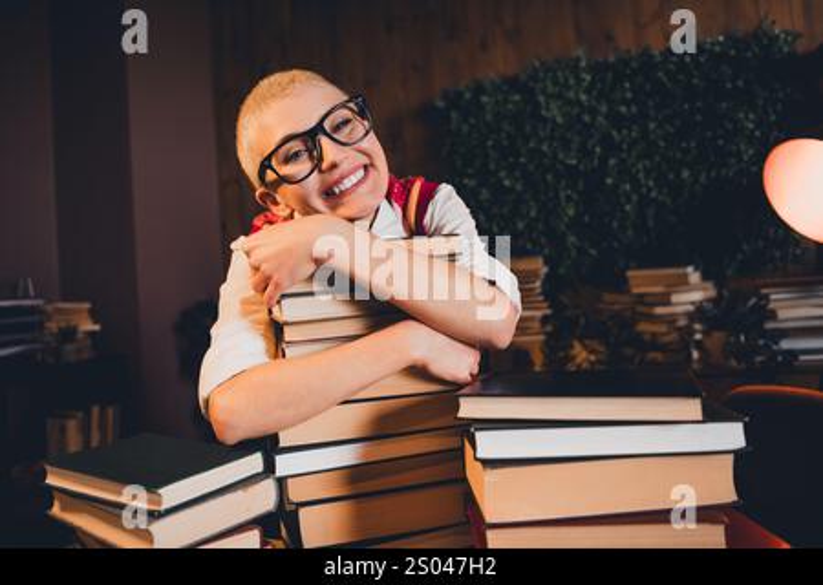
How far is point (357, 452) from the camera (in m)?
0.743
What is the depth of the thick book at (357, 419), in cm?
75.8
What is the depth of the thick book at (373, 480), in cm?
75.0
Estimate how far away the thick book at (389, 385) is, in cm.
77.6
